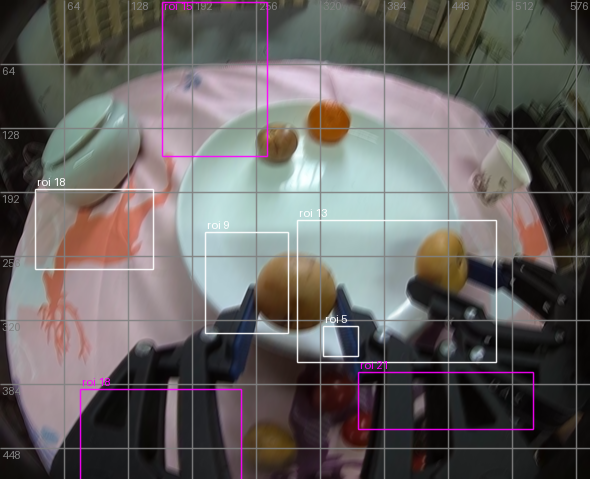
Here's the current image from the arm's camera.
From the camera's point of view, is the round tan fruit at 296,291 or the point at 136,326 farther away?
point at 136,326
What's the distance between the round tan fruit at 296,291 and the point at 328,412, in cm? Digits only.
10.6
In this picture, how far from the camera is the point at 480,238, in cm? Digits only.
21.1
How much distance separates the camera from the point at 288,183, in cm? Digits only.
20.9
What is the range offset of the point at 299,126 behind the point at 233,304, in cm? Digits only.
9.3
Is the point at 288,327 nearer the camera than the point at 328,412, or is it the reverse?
point at 288,327
